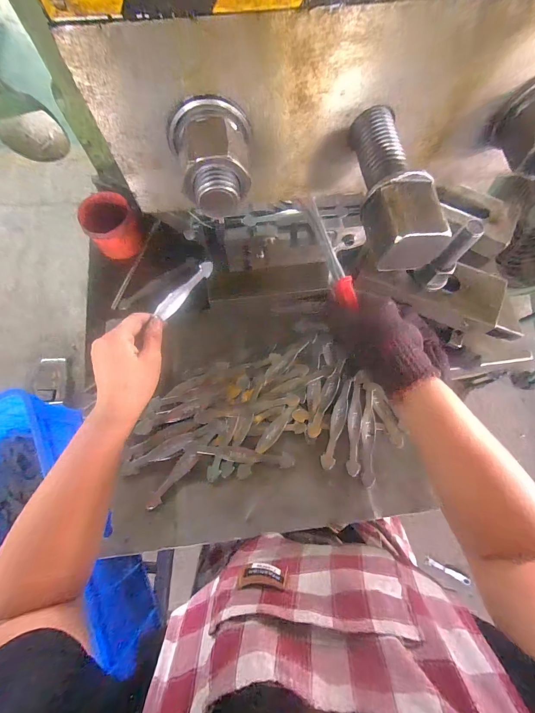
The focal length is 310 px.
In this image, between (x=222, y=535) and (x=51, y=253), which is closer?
(x=222, y=535)

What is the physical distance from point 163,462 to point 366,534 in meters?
0.320

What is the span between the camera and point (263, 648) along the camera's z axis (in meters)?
0.198

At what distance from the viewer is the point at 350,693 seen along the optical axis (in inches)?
7.04

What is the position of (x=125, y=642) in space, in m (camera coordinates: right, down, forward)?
(-0.200, 0.403, 0.431)

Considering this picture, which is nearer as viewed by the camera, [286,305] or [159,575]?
[286,305]

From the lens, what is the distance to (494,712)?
0.168 m

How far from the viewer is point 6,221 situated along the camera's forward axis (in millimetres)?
1484

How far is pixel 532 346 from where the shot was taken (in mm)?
1212

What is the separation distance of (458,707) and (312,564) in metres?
0.129

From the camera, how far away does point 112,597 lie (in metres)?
0.462

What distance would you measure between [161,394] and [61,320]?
4.299 ft

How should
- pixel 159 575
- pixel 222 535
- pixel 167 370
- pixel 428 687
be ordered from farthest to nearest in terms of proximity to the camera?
pixel 159 575, pixel 167 370, pixel 222 535, pixel 428 687

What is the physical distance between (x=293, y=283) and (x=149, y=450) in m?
0.329

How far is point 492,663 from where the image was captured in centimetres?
19.4

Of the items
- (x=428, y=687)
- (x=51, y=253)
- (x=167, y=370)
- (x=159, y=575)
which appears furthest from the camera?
(x=51, y=253)

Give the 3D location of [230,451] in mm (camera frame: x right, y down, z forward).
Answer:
(-51, 130, 420)

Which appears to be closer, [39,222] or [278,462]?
[278,462]

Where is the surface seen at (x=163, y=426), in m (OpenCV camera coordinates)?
(-0.146, 0.099, 0.428)

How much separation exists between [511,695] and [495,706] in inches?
0.56

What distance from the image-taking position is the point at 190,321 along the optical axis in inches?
18.60

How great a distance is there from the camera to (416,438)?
31.9cm

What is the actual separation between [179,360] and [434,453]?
0.355 meters
